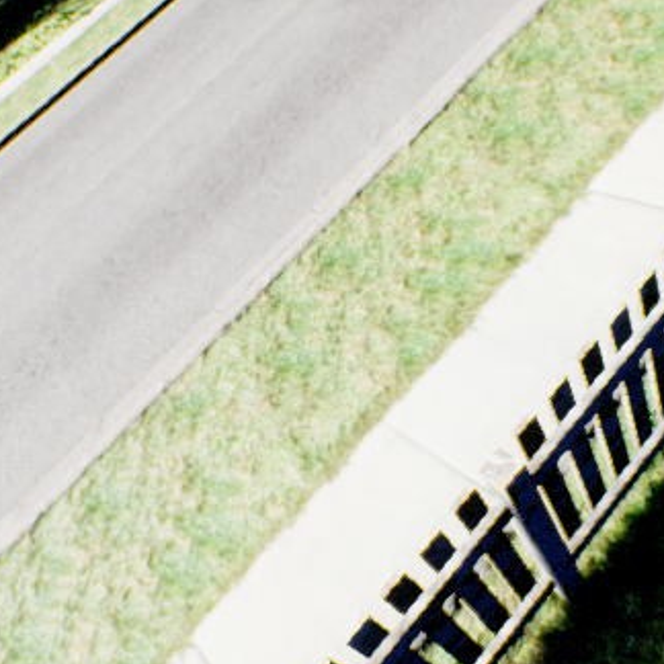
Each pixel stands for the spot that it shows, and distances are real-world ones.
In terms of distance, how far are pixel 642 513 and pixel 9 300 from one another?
7.48m

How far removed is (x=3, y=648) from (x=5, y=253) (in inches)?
238

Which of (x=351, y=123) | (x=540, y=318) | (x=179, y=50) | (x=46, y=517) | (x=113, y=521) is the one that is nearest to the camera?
(x=540, y=318)

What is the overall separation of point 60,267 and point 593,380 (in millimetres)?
7033

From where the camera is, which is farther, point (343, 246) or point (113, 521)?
point (343, 246)

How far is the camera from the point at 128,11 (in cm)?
1376

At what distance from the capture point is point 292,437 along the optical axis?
4517 millimetres

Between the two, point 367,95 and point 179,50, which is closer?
point 367,95

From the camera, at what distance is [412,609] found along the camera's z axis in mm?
2363

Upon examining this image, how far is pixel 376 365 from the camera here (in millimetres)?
4578

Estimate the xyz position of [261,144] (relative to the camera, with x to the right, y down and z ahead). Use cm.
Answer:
(-81, -215, 768)

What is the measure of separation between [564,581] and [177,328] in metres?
4.24

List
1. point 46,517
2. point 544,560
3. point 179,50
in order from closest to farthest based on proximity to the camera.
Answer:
point 544,560, point 46,517, point 179,50

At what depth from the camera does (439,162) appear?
5.72m

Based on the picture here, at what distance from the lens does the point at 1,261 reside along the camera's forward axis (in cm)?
900

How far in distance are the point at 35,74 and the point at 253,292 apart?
434 inches

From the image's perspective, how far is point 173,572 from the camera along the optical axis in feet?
14.0

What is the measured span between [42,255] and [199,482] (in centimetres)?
518

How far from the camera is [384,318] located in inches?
190

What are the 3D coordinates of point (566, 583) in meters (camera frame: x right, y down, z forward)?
(1.10, 1.18, 2.99)

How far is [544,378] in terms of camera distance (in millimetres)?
3909

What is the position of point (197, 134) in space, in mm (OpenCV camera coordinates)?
(-1733, -2545, 8657)
